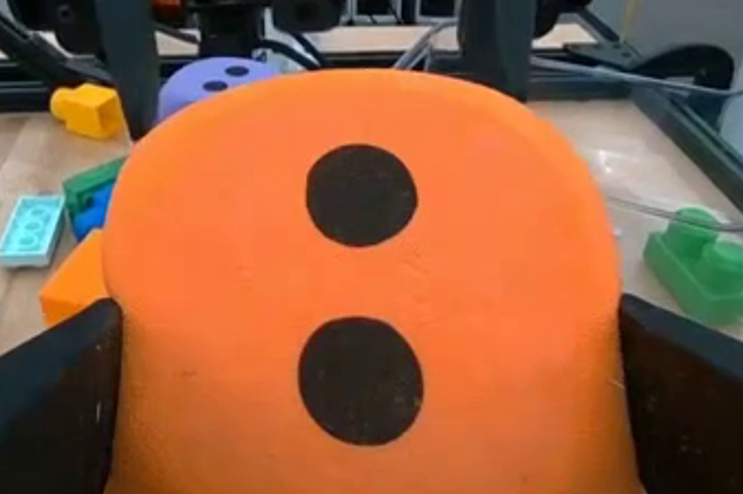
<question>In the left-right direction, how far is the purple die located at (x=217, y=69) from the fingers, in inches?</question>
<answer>Best guess: 2.6 inches to the left.</answer>
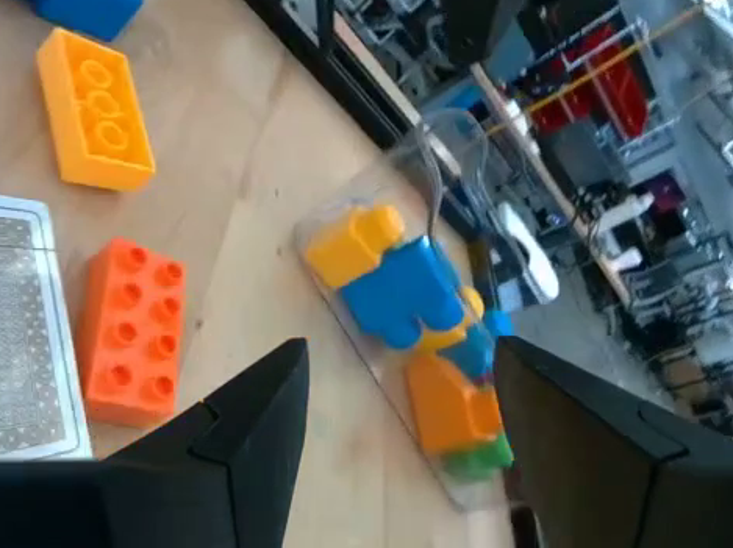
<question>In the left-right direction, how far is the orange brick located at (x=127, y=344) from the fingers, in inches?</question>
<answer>Best guess: 3.5 inches to the left.</answer>
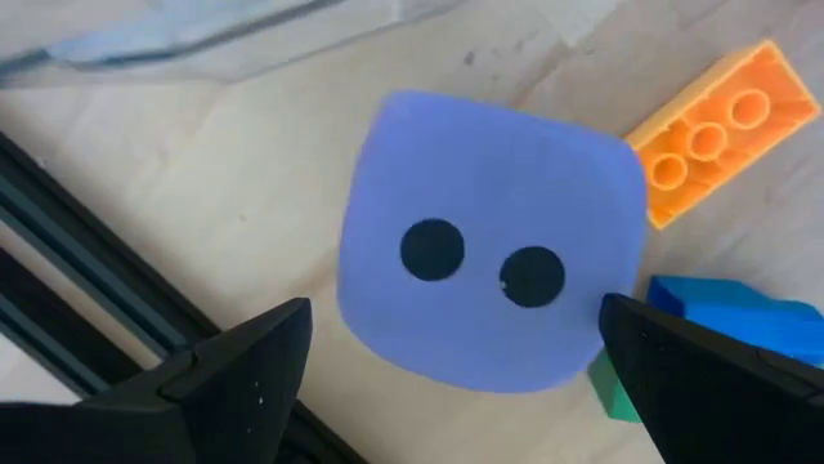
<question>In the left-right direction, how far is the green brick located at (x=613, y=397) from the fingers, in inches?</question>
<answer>Best guess: 2.8 inches to the right.</answer>
